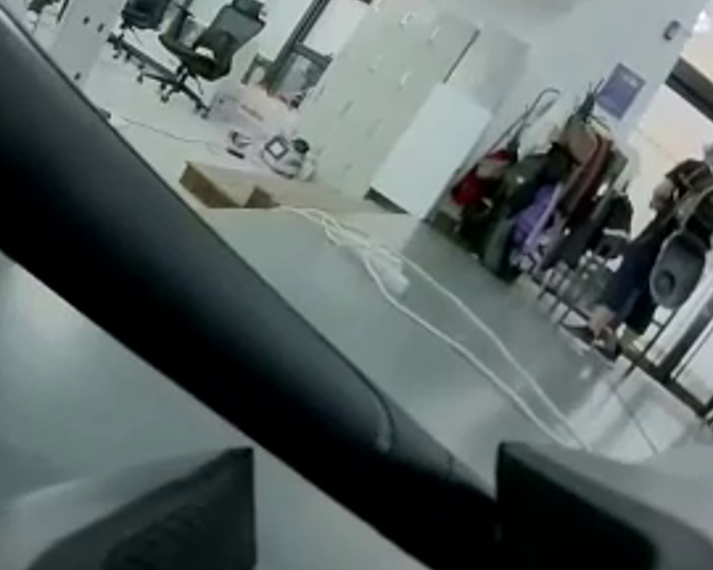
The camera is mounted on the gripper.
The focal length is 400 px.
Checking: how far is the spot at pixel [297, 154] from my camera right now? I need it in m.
3.10m.
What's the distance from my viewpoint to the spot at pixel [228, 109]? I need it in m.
3.92m.
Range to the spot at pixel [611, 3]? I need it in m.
2.85m.
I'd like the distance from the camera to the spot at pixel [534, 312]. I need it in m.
2.31m.
